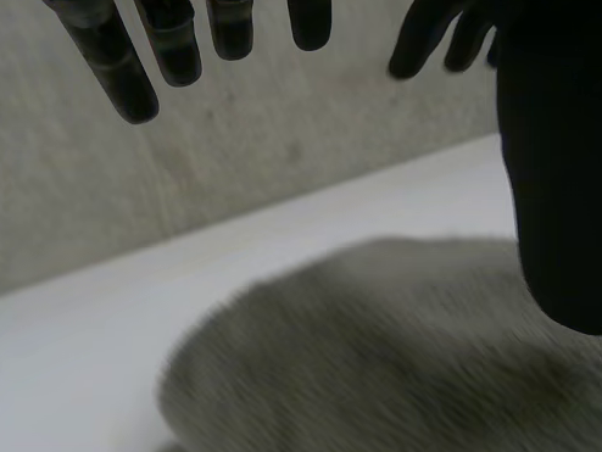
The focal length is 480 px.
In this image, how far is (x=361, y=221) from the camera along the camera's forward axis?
0.555 metres

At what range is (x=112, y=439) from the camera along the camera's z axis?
28.9cm

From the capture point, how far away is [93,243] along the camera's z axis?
0.643 metres

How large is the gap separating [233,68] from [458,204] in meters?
0.365

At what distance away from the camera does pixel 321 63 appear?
739 mm

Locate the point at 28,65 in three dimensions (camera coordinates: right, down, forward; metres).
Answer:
(-0.321, -0.190, 0.582)

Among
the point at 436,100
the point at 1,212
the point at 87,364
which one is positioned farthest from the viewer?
the point at 436,100

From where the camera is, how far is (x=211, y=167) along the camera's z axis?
69.4cm

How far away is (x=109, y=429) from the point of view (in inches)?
11.70

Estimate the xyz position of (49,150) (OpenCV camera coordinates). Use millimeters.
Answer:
(-309, -93, 605)

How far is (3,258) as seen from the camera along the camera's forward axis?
603 millimetres

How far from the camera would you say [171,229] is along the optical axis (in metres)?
0.684

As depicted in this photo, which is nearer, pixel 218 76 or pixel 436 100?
pixel 218 76

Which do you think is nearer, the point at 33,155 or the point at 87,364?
the point at 87,364

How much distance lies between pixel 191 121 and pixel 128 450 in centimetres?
48.2

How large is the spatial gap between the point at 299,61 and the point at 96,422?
1.879 ft

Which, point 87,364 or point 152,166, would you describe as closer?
point 87,364

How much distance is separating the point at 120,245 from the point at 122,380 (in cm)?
35.0

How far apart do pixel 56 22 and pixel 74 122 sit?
0.117 m

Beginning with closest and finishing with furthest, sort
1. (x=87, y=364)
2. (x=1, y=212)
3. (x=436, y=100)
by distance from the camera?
(x=87, y=364), (x=1, y=212), (x=436, y=100)

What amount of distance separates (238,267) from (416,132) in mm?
480

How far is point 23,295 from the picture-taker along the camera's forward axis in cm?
59.1

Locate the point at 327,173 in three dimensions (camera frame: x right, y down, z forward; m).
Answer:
(0.043, -0.085, 0.774)
